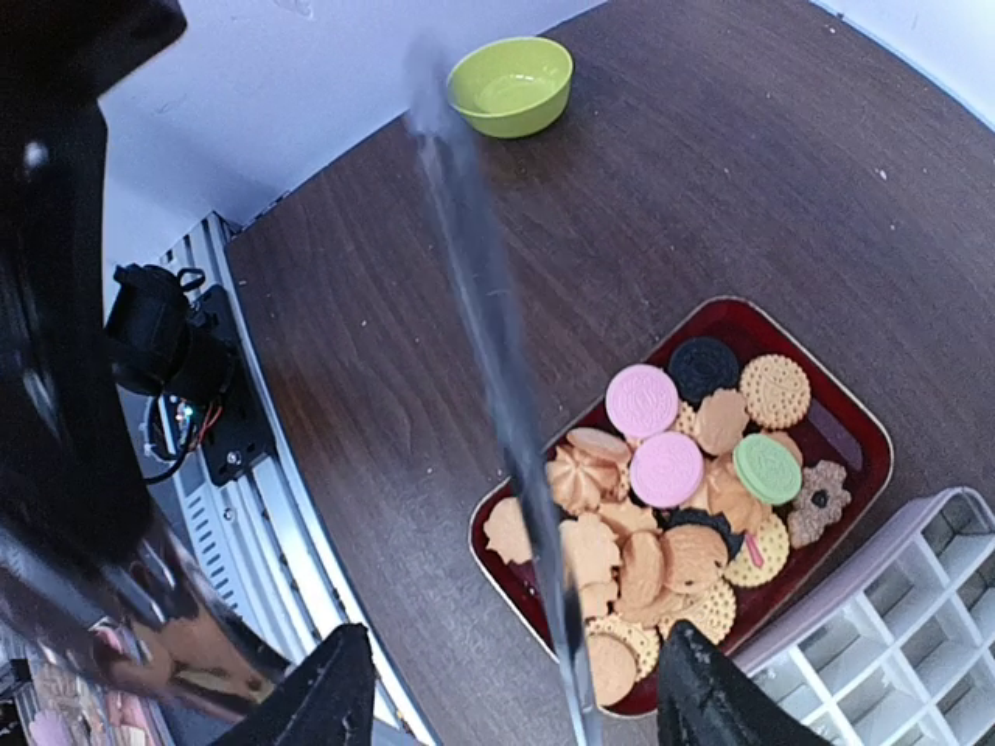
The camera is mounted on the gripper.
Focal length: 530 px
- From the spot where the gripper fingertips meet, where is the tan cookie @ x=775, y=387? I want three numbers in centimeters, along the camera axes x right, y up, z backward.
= [16.6, 4.3, -20.7]
